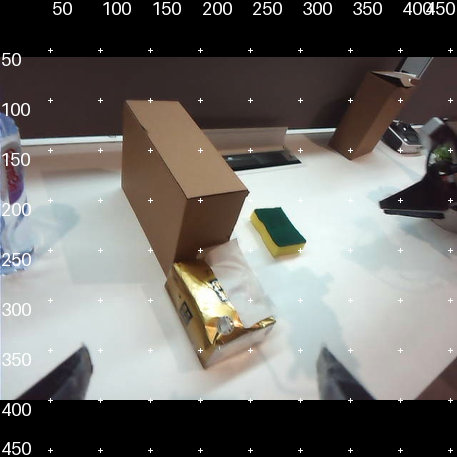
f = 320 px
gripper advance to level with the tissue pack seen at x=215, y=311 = 25 cm.
